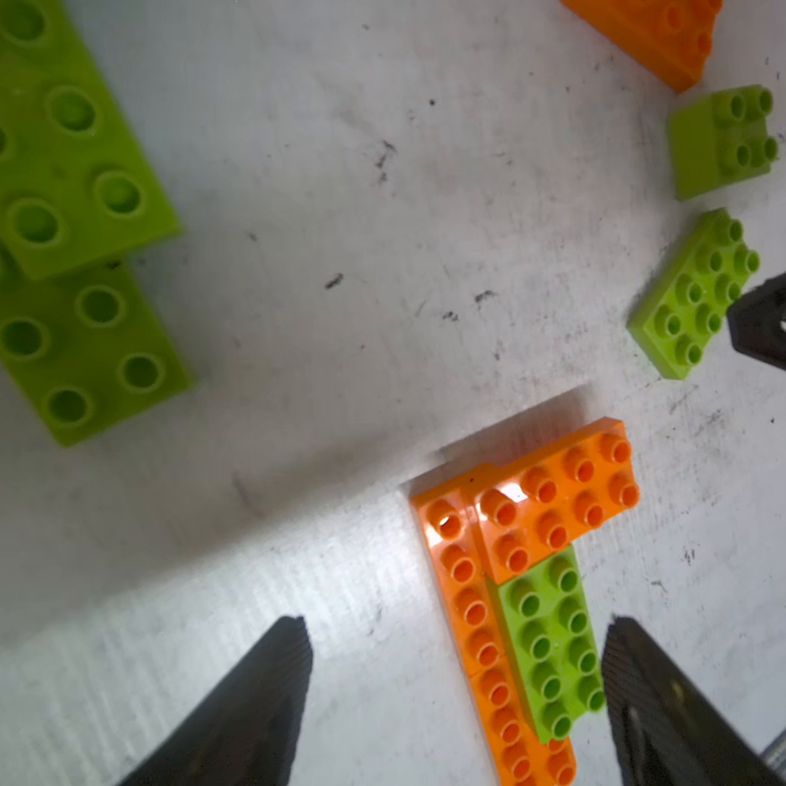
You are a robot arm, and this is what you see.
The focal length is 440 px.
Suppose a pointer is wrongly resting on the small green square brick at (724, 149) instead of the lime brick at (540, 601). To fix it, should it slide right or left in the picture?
left
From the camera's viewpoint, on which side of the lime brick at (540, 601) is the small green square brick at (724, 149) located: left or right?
right
